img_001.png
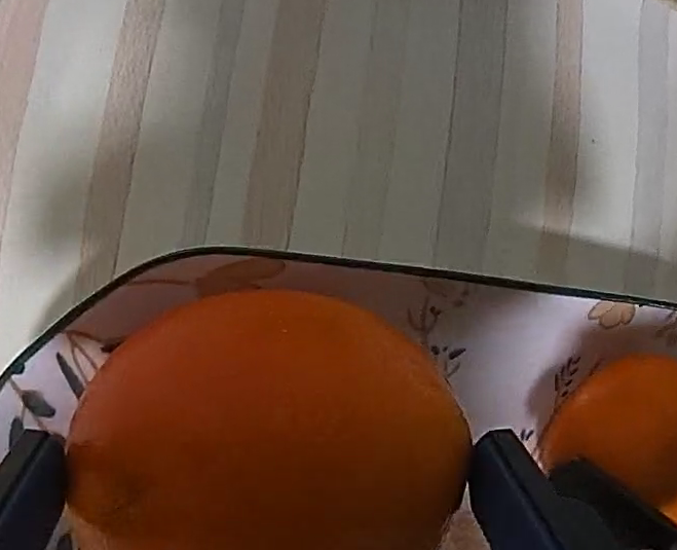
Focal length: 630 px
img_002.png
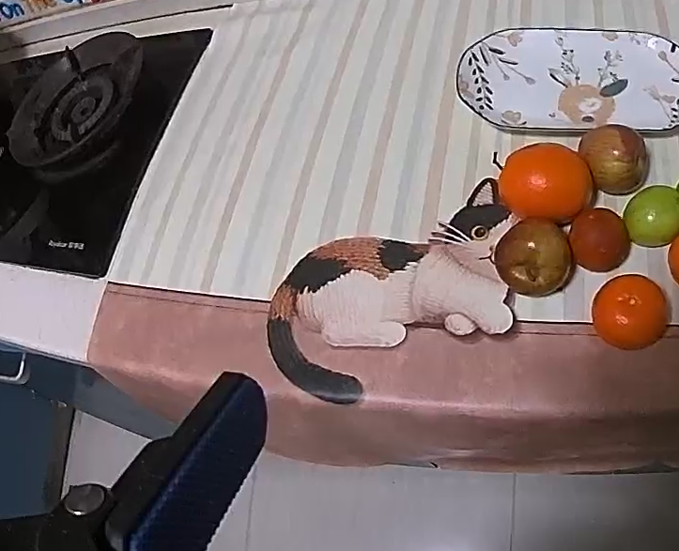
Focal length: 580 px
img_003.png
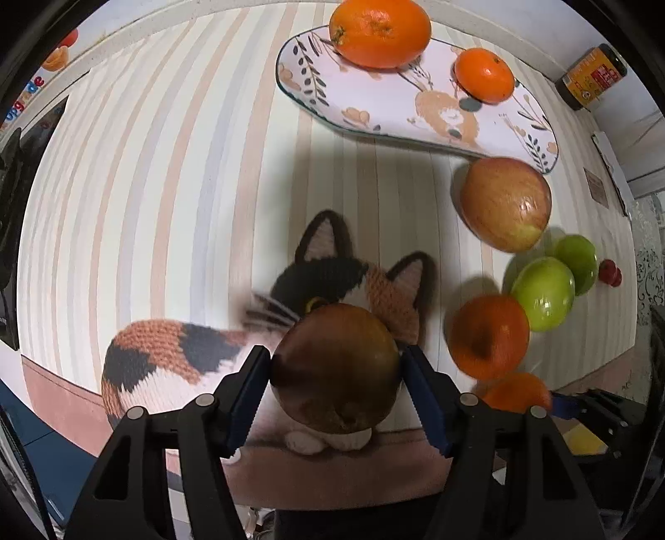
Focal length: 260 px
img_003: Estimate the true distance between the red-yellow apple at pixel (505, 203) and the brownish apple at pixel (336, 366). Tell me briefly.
About 12.8 centimeters.
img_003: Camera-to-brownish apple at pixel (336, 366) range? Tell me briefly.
Approximately 9.6 centimeters.
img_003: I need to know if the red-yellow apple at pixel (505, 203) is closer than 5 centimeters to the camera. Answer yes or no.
no
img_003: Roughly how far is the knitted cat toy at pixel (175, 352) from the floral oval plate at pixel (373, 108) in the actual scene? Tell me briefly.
It's about 23.0 centimeters.
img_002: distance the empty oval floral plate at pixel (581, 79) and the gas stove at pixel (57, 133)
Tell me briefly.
About 71.1 centimeters apart.
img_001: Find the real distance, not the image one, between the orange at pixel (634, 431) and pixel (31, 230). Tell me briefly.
roughly 17.3 centimeters
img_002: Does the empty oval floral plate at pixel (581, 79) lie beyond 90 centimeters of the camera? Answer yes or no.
no
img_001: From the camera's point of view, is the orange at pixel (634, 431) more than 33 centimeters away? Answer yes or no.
no
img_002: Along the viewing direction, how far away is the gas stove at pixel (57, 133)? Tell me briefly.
Looks like 75.4 centimeters.
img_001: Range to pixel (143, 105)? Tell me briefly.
About 16.4 centimeters.
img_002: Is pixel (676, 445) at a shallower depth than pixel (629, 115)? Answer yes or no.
yes
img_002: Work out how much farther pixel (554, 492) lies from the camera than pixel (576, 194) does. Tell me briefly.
62.5 centimeters behind.
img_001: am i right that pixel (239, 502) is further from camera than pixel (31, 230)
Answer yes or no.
no
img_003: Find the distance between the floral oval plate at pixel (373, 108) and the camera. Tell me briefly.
It's 16.1 centimeters away.
